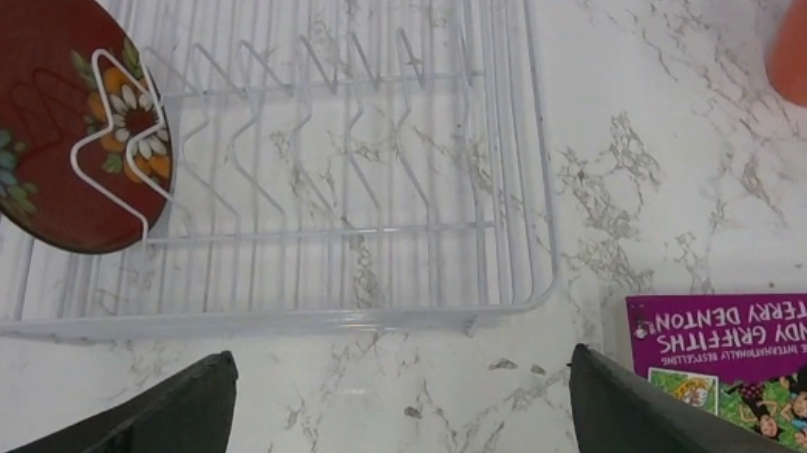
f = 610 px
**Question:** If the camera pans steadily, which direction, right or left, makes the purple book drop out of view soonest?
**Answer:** left

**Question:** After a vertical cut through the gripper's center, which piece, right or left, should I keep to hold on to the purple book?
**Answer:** right

